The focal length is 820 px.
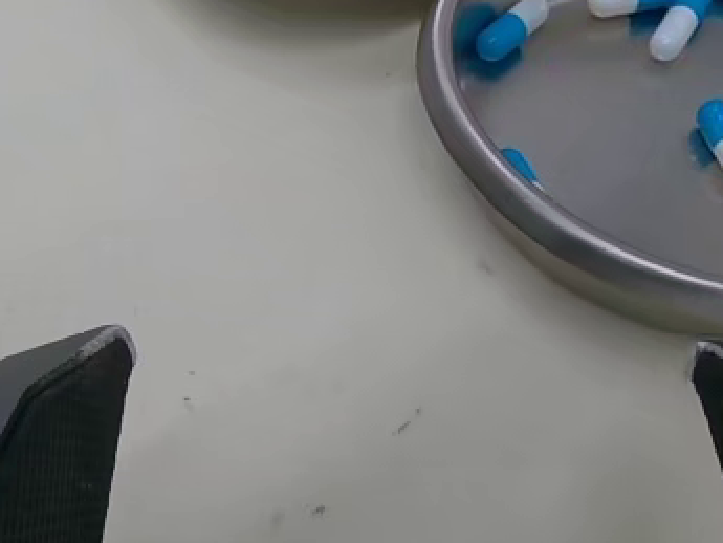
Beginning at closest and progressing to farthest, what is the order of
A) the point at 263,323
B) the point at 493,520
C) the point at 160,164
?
the point at 493,520
the point at 263,323
the point at 160,164

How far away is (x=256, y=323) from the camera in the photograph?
0.157 meters

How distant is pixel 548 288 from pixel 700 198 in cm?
3.8

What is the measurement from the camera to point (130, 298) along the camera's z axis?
163 millimetres

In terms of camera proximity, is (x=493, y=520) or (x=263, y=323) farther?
(x=263, y=323)

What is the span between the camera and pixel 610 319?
150 millimetres

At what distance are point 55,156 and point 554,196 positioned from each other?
0.362 feet

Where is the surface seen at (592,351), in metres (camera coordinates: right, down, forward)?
(0.041, 0.014, 0.146)

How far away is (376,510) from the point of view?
0.447ft

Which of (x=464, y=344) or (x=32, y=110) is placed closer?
(x=464, y=344)

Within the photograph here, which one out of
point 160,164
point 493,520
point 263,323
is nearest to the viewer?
point 493,520

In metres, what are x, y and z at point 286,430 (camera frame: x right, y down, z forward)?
(-0.014, 0.029, 0.145)

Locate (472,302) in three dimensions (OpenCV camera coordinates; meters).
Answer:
(0.021, 0.006, 0.155)

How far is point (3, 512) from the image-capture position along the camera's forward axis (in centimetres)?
6.4

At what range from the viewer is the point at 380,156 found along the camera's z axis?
17.5cm

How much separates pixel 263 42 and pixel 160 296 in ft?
0.230

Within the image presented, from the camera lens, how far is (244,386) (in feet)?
0.493

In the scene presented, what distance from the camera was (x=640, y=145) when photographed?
0.171m

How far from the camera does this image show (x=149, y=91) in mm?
192

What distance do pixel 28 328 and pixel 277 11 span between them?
96 millimetres

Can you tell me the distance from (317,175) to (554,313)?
5.8cm

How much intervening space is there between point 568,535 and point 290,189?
88mm
